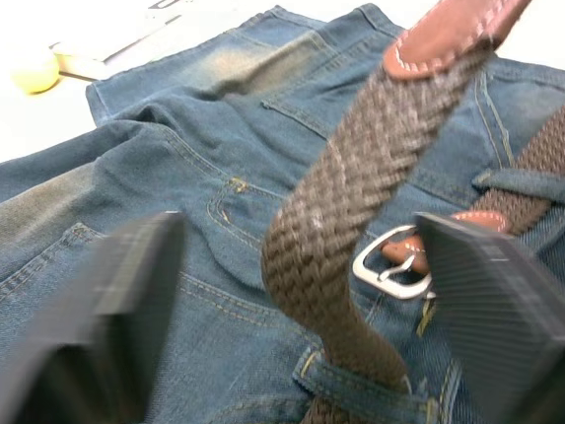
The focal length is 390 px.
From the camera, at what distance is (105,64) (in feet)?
1.596

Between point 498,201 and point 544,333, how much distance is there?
0.159 m

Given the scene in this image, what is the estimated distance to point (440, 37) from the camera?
0.265 feet

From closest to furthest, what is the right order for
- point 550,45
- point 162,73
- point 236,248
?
point 236,248, point 550,45, point 162,73

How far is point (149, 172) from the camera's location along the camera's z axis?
0.293 m

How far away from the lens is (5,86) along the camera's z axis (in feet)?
1.613

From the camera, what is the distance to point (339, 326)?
92 millimetres

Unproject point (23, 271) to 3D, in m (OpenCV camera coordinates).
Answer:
(-0.167, 0.038, 0.245)

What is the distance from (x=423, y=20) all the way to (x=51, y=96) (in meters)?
0.540

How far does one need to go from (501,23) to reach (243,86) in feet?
1.038

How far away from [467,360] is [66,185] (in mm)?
285

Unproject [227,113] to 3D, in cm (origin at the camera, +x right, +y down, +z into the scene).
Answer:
(-4.9, -8.6, 34.0)

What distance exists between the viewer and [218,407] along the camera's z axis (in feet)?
0.542

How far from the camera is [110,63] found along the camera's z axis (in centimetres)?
48.2

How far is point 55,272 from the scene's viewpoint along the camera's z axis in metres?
0.243

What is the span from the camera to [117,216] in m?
0.269

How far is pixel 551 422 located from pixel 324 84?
32.3cm

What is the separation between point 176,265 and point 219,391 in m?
0.106

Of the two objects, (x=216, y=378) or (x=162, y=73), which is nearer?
(x=216, y=378)

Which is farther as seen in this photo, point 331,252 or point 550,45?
point 550,45

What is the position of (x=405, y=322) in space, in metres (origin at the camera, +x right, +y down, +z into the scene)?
(0.051, 0.046, 0.162)

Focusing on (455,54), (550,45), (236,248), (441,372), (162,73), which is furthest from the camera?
(162,73)

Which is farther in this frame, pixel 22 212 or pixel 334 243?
pixel 22 212
